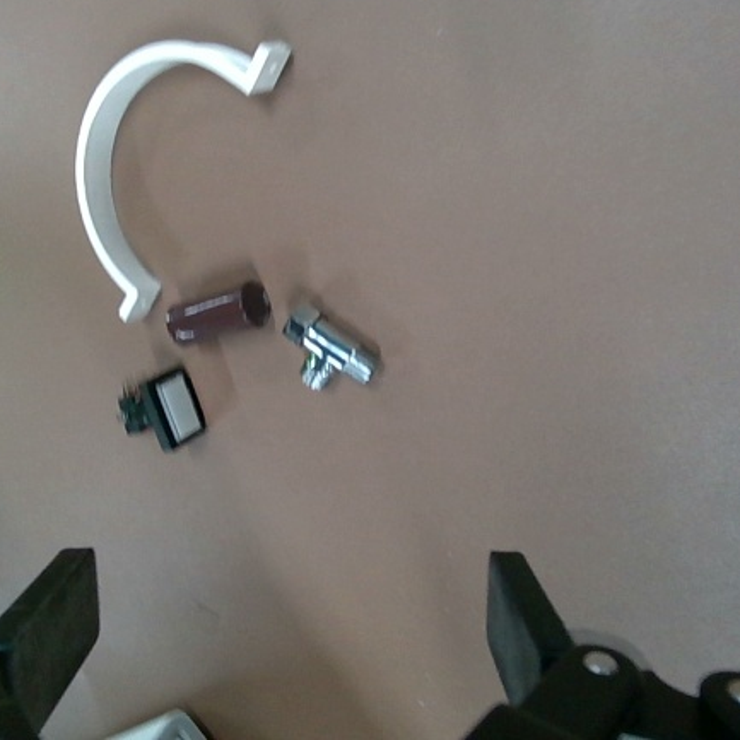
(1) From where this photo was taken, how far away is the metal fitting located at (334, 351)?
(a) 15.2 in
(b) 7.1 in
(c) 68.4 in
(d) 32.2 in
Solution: a
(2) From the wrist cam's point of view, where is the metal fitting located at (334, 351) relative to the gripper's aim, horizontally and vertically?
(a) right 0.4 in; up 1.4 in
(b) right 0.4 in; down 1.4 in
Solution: a
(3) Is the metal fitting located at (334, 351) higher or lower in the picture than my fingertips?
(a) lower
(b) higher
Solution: b
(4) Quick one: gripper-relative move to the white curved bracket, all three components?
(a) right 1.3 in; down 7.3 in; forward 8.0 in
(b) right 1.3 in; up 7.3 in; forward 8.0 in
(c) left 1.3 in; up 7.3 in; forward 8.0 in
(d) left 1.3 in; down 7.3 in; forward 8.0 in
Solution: c
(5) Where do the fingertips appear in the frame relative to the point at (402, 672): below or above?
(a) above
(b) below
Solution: a
